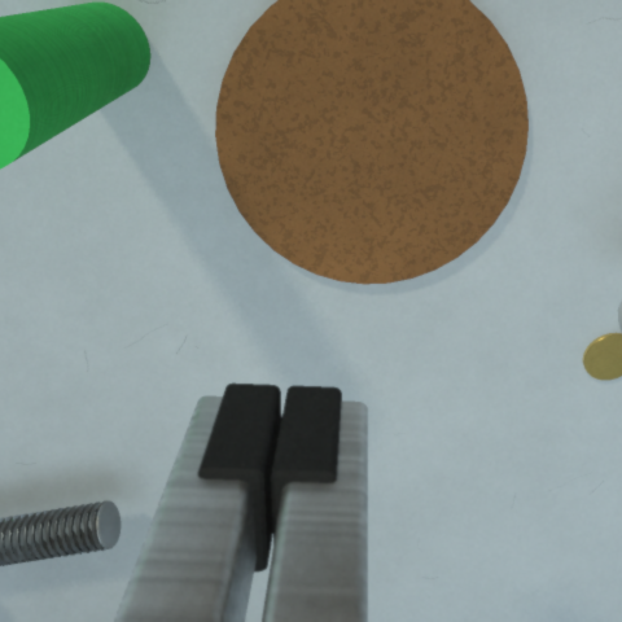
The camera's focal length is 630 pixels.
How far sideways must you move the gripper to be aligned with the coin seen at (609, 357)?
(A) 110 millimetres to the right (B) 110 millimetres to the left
A
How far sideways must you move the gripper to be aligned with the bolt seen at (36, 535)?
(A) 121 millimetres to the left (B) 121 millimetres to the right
A
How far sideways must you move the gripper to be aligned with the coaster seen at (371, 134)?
14 millimetres to the right
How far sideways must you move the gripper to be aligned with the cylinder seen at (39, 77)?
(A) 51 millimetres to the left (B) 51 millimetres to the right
A
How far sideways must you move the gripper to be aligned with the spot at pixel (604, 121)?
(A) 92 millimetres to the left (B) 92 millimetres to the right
B
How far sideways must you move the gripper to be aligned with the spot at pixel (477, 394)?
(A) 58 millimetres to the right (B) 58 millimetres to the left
A
